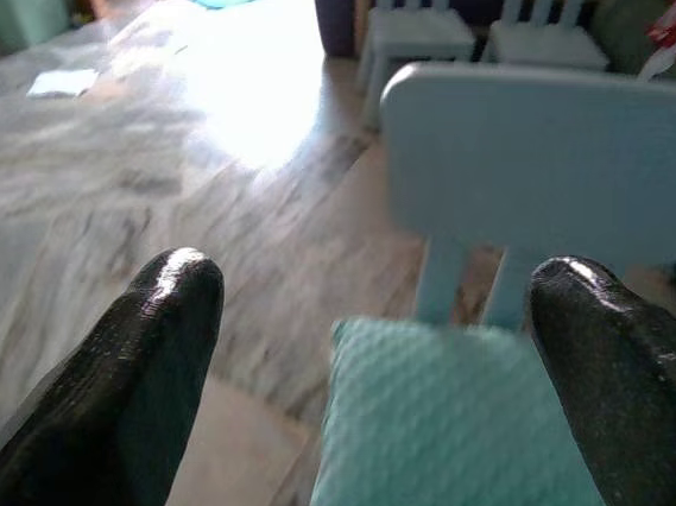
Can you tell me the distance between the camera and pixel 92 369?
0.064 meters

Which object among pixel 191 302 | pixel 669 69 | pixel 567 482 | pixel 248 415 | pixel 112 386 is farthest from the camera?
pixel 669 69

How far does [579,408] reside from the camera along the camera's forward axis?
86mm

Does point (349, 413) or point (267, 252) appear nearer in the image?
point (349, 413)

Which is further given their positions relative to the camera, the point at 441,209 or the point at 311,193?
the point at 311,193

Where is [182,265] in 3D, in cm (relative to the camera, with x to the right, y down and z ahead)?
(-3.0, 0.2, 9.2)

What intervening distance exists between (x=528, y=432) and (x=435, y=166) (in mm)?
284

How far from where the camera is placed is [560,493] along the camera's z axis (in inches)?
17.84

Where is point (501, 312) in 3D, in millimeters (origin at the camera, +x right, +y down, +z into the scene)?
(205, 76, 598)

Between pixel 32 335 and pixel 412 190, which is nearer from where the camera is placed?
pixel 412 190

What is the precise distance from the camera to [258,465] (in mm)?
834

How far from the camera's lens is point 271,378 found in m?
0.940

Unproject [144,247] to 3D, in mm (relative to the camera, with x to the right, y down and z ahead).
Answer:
(-469, -12, 1167)

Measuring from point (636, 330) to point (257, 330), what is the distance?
3.201 feet

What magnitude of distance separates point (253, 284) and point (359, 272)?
0.245 m

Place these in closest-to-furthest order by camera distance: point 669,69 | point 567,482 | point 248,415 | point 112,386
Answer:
point 112,386 < point 567,482 < point 248,415 < point 669,69

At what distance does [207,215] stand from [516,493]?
99.8 centimetres

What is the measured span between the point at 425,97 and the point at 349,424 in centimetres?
33.0

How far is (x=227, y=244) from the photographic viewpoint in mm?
1180

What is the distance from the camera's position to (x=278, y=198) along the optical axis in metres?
1.302

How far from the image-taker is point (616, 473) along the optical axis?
0.075 m

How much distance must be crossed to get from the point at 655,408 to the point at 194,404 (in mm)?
75

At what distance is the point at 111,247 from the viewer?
3.820ft
